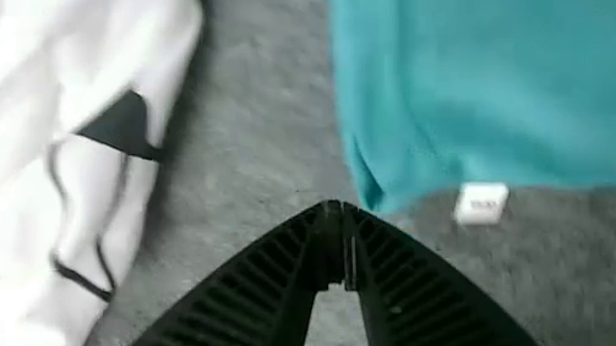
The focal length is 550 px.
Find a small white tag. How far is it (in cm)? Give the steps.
Position in the image: (483, 204)
Endpoints: (454, 204), (505, 204)
Span in pixels = 505 - 454 = 51 px
True span ≈ 1.7 cm
Distance = focal length * true span / span in pixels = 550 * 1.7 / 51 = 18.3 cm
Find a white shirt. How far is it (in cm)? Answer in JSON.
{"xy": [72, 22], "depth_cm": 14.4}
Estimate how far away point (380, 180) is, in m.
0.16
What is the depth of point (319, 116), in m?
0.18
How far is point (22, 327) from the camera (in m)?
0.17
